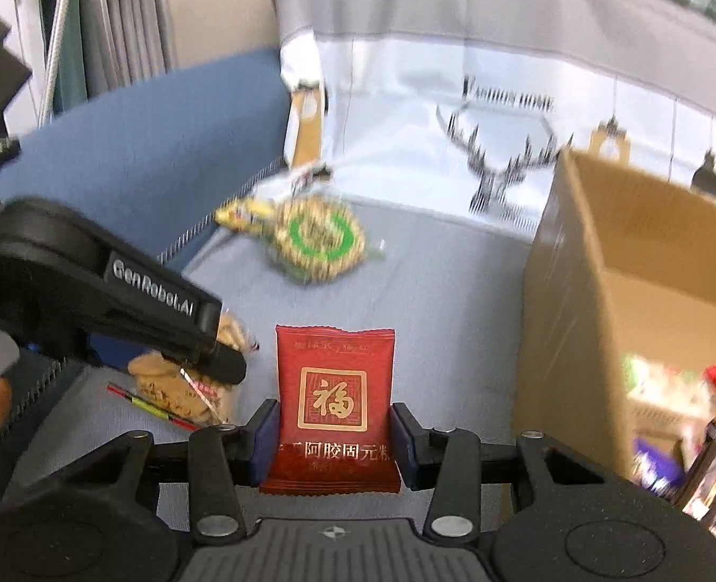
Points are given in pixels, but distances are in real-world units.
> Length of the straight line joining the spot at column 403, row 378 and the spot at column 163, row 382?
That's roughly 158 millimeters.
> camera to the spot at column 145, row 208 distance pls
Close to 282 millimeters.
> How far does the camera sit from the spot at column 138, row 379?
Depth: 184 millimeters.
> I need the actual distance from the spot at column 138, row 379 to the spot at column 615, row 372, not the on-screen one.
About 217 millimeters.
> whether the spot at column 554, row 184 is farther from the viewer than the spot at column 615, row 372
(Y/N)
Y
